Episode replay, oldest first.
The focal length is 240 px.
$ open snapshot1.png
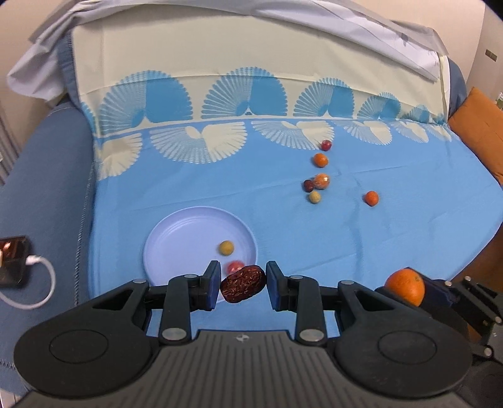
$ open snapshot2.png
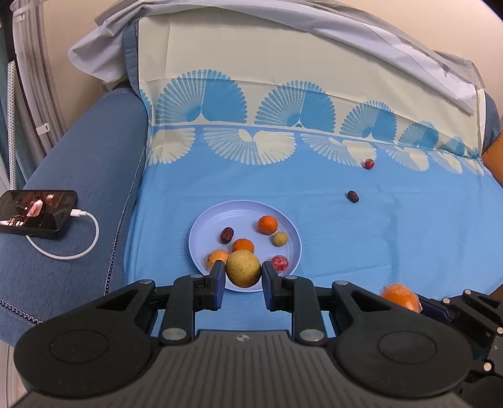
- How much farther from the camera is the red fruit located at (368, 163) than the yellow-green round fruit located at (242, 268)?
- Around 49 cm, I think.
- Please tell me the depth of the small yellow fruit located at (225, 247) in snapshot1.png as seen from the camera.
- Estimated at 41 cm.
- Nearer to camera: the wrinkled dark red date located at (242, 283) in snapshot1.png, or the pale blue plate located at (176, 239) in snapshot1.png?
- The wrinkled dark red date is closer to the camera.
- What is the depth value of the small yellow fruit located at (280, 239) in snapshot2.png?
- Approximately 42 cm.
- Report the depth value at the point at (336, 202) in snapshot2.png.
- Approximately 53 cm.
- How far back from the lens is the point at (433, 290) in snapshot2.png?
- Roughly 36 cm from the viewpoint.
